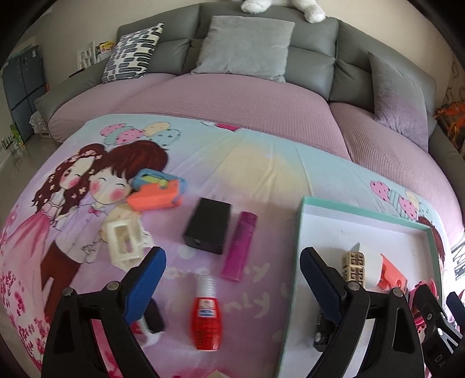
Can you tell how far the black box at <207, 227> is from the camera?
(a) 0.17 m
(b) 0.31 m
(a)

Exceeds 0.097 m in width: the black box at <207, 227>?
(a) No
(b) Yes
(a)

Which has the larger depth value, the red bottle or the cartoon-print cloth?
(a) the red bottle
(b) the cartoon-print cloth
(b)

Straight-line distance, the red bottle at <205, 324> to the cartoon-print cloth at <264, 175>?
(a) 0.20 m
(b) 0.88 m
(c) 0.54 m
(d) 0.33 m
(a)

